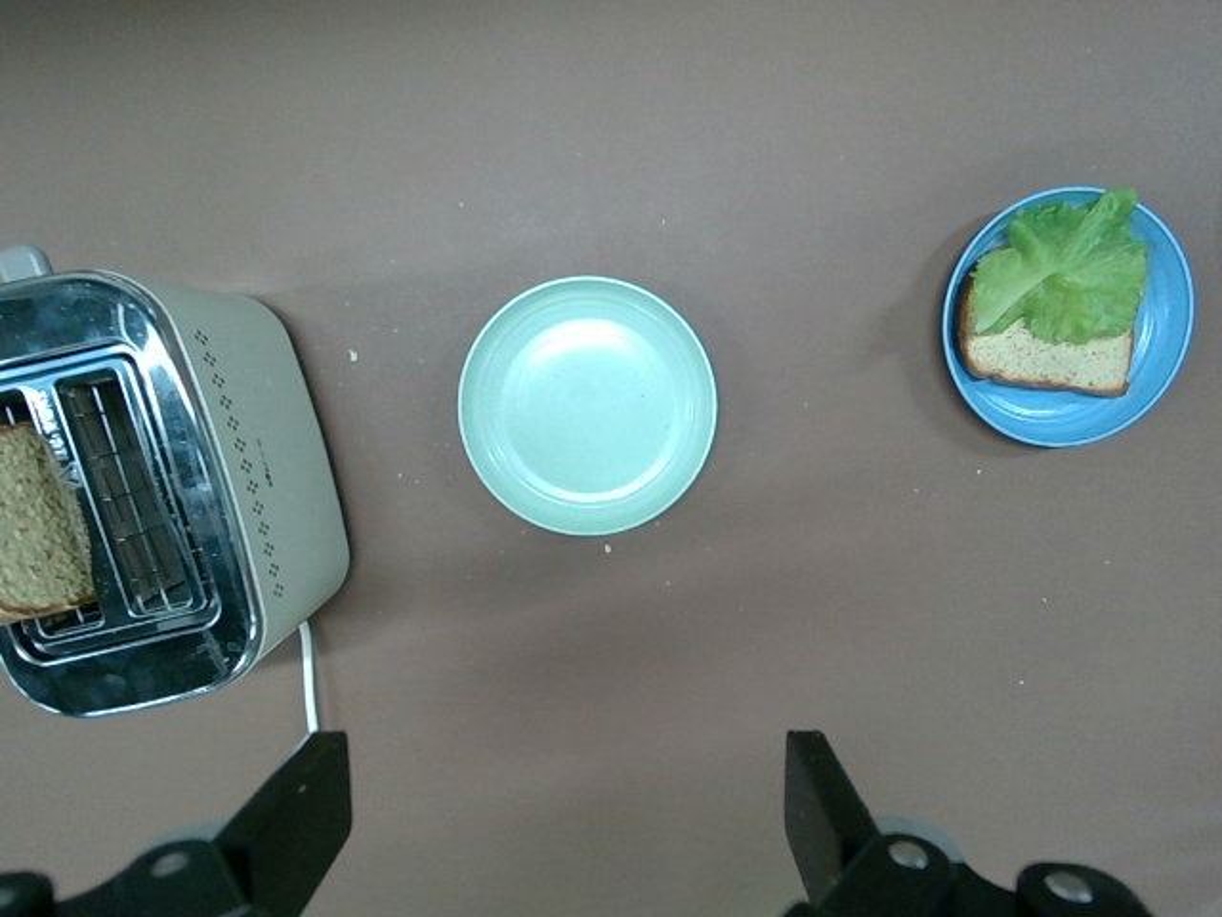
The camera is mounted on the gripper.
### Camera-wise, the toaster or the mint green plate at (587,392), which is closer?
the toaster

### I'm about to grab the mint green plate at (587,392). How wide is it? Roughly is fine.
20 cm

